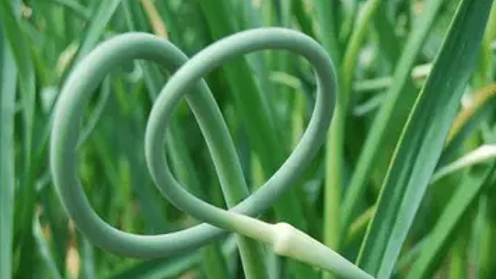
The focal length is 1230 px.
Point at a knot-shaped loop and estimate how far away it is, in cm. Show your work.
Location: (160, 124)
Opposite edges: (56, 185), (334, 70)
Apparent span = √((334 − 56)² + (185 − 70)²) = 301 px
Real span ≈ 8.5 cm
Depth = focal length × real span ÷ apparent span = 1230 × 8.5 ÷ 301 = 34.7 cm
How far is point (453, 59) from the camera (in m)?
0.45
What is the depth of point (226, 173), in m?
0.39
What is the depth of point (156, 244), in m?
0.36
